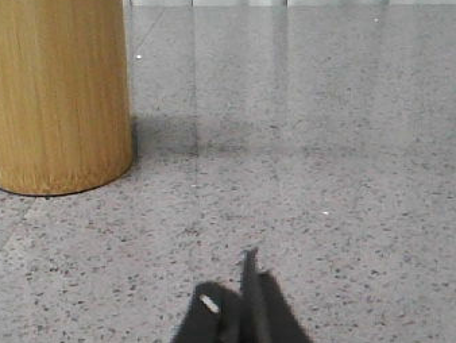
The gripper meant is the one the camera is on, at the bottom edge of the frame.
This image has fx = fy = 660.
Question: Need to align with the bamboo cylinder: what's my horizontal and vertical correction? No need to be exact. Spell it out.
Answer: nine centimetres left / zero centimetres up

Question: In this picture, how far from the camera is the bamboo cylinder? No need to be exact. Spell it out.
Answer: thirty-two centimetres

